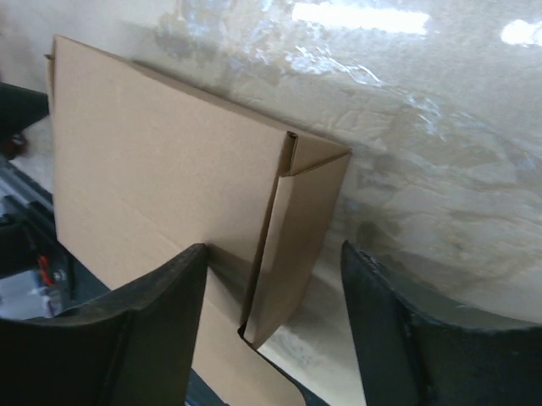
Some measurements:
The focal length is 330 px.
Prompt: Side of the cardboard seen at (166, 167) with respect to the end effector: left or right?
Response: left

Prompt: Suppose you drive the end effector forward by 60 mm. Would you still come up short of the cardboard? Reply YES or NO.
Response: NO

